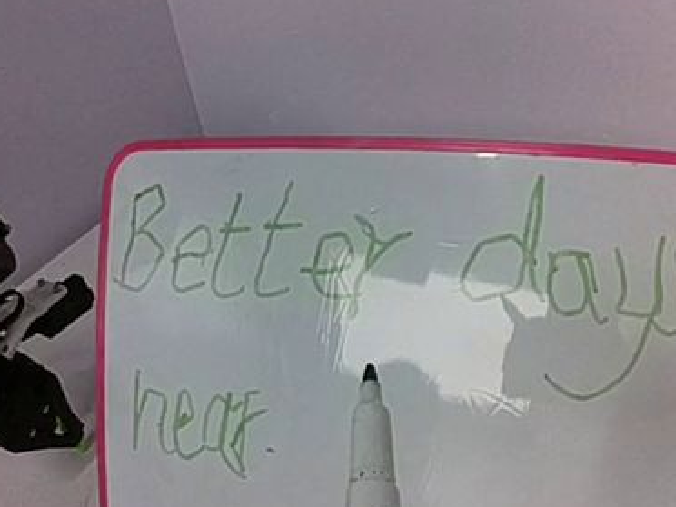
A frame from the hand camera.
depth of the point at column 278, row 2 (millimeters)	755
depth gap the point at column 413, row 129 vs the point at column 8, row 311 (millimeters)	340
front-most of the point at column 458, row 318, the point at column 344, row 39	point at column 458, row 318
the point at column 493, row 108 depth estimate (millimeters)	673
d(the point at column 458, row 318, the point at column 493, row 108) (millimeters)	459
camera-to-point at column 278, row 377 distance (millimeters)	304
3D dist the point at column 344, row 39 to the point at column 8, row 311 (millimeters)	503
